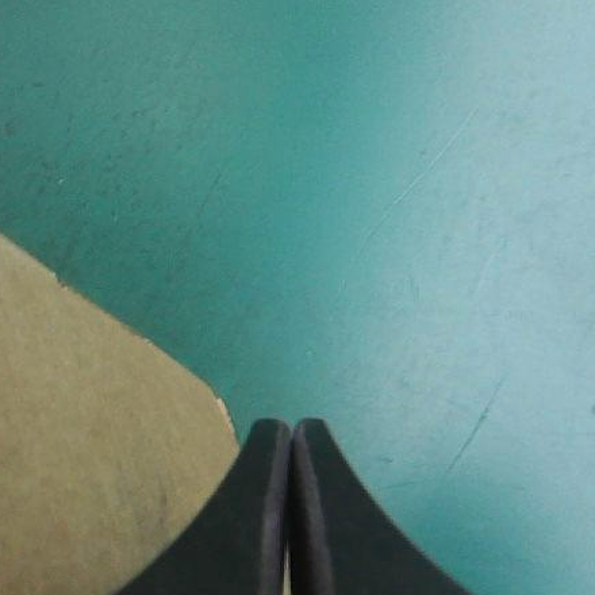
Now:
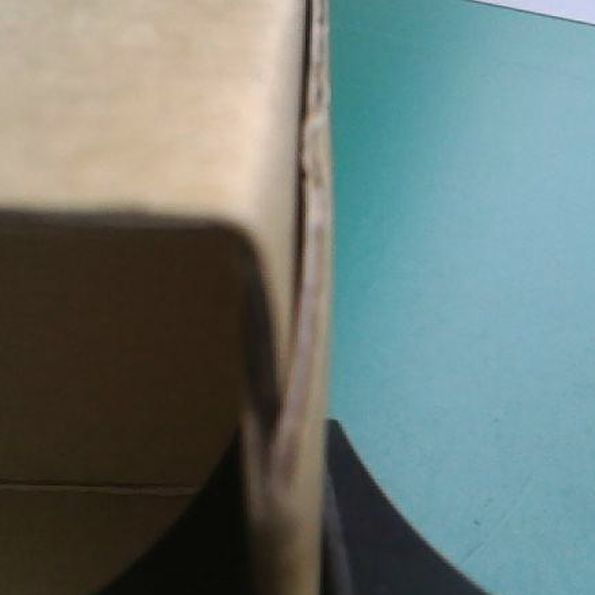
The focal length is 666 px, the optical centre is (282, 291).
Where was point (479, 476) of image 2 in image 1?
[433, 122]
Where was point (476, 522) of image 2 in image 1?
[429, 159]
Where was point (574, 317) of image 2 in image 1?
out of view
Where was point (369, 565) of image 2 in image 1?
on the gripper
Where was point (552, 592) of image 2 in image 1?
[490, 200]
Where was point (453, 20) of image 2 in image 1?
out of view
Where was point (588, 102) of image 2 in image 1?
out of view
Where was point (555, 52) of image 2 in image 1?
out of view
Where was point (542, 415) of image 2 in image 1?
[494, 59]
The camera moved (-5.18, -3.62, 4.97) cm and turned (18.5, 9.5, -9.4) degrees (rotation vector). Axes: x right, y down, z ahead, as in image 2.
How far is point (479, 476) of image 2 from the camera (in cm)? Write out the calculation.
Same point in image 1: (433, 122)
Lens distortion: small
Corrected for the turn = (433, 122) rotated by (-18.5, -9.5, 9.4) degrees = (324, 358)
Shift in x = 324 - 479 = -155 px
Pixels from centre = 324 - 282 = 42 px
Depth = (focal length · move right - pixels from centre · move ahead) / shift = (666 · (-5.18) - 42 · 4.97) / (-155) = (-3449.88 - 208.74) / (-155) = -3658.62 / (-155) = 23.6 cm
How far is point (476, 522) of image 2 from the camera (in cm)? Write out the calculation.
Same point in image 1: (429, 159)
Lens distortion: small
Corrected for the turn = (429, 159) rotated by (-18.5, -9.5, 9.4) degrees = (317, 392)
Shift in x = 317 - 476 = -159 px
Pixels from centre = 317 - 282 = 35 px
Depth = (focal length · move right - pixels from centre · move ahead) / shift = (666 · (-5.18) - 35 · 4.97) / (-159) = (-3449.88 - 173.95) / (-159) = -3623.83 / (-159) = 22.8 cm
